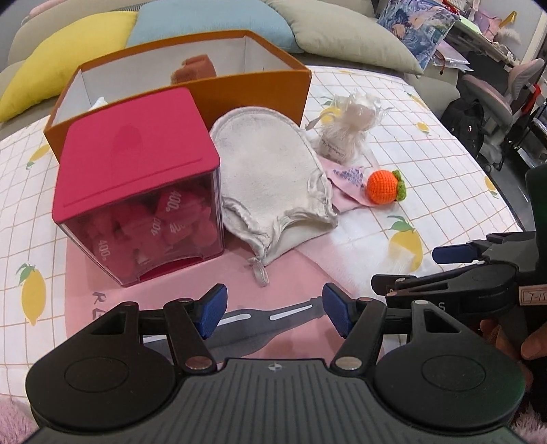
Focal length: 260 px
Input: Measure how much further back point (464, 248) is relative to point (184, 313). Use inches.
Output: 3.8 inches
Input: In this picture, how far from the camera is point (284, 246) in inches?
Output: 9.5 inches
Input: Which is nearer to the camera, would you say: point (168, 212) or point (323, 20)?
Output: Point (168, 212)
